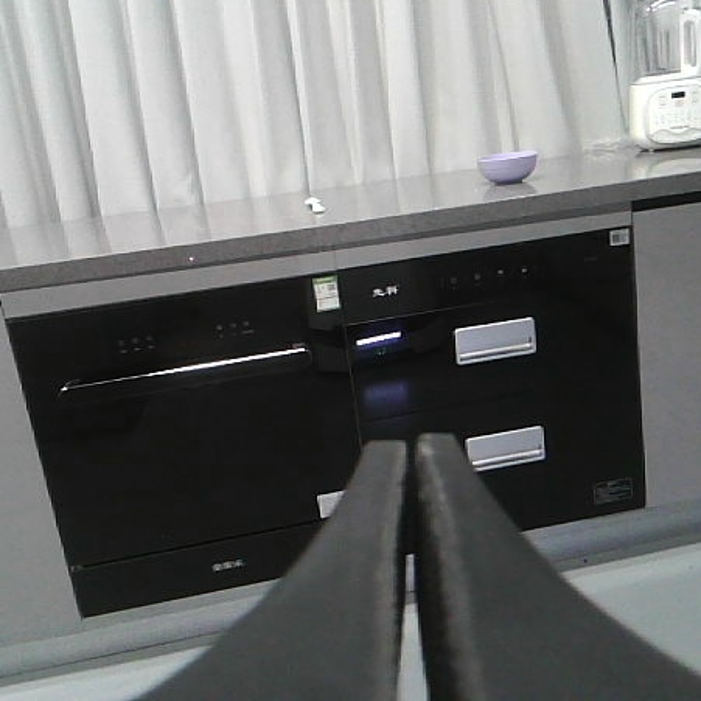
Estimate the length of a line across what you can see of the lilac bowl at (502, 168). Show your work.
Actual span ≈ 11.4 cm
Endpoints: (481, 171), (535, 165)
Apparent span = √((535 − 481)² + (171 − 165)²) = 54 px
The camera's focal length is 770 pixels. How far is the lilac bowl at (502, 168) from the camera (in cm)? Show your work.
Depth = focal length × actual span ÷ apparent span = 770 × 11.4 ÷ 54 = 162.6 cm
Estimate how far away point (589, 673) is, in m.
0.061
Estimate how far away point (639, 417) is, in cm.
162.1
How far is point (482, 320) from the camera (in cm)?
151.1
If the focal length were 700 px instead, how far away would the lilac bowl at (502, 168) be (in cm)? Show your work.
Depth = focal length × actual span ÷ apparent span = 700 × 11.4 ÷ 54 = 147.8 cm
